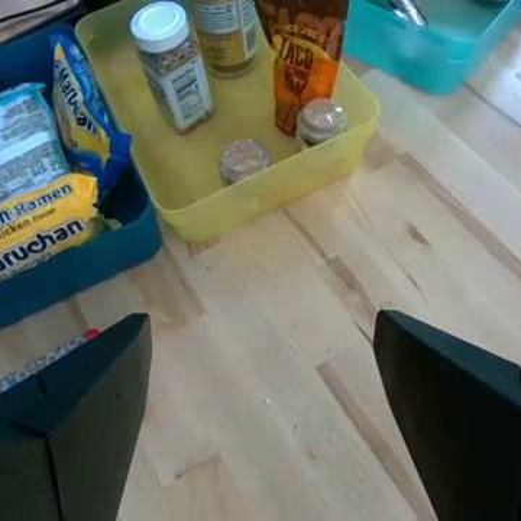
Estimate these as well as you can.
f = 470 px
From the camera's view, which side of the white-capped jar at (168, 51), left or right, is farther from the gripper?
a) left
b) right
a
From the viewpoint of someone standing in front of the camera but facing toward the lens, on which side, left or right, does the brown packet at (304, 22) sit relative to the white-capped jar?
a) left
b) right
a
